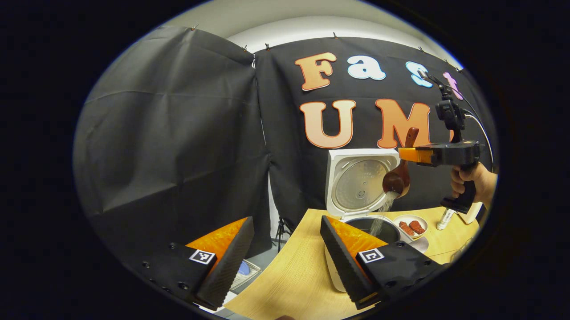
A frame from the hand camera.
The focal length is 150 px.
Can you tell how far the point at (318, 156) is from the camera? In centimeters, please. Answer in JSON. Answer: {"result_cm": 88.0}
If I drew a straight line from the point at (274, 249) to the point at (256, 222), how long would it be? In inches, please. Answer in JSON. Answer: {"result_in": 24.2}
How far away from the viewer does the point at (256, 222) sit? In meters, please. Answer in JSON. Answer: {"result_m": 0.949}
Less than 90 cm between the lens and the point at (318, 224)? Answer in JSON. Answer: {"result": true}
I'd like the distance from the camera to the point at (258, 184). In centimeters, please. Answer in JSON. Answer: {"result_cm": 95.2}
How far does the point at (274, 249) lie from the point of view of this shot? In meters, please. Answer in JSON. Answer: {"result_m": 1.238}
